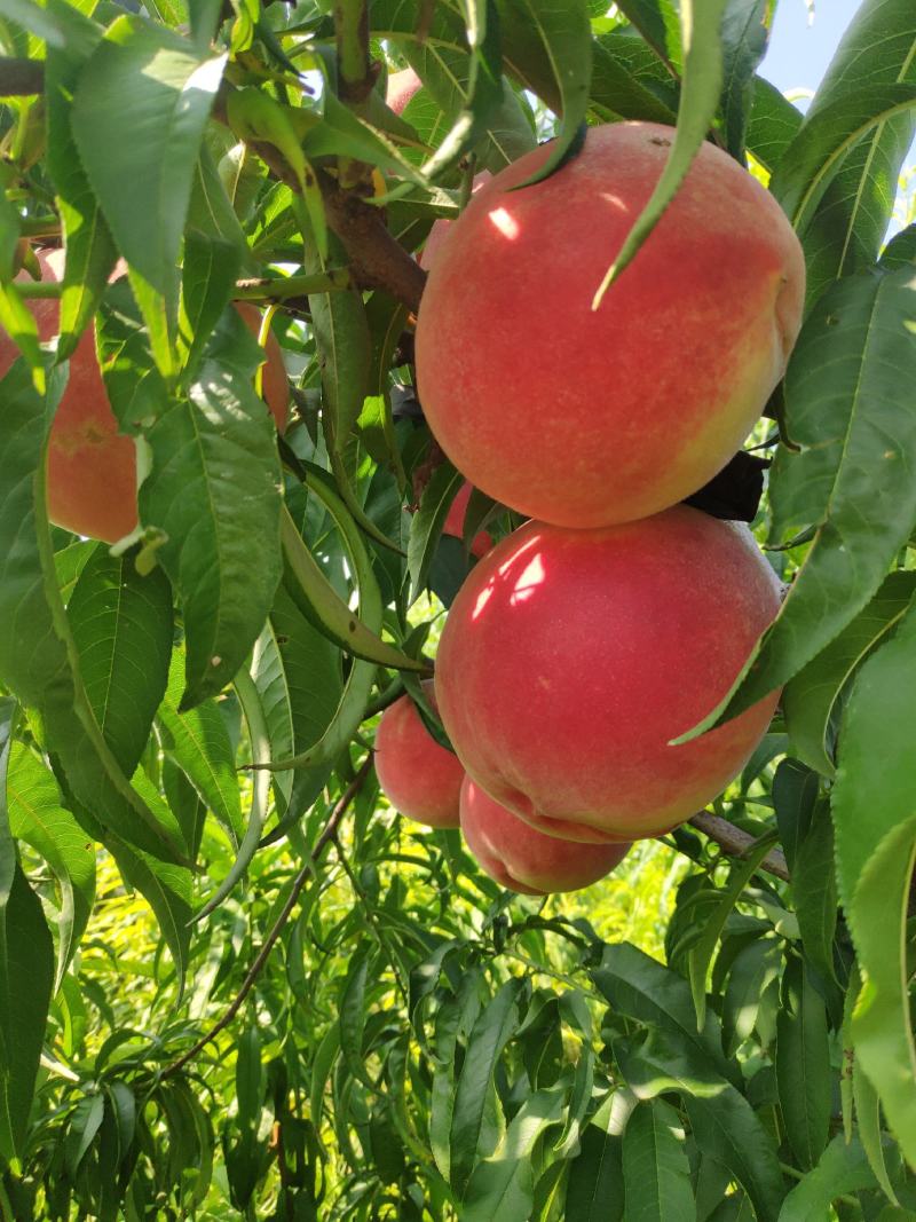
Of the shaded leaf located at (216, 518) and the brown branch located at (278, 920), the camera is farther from the brown branch.
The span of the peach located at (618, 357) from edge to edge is 7.8 cm.
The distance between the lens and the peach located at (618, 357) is 38.7 cm.
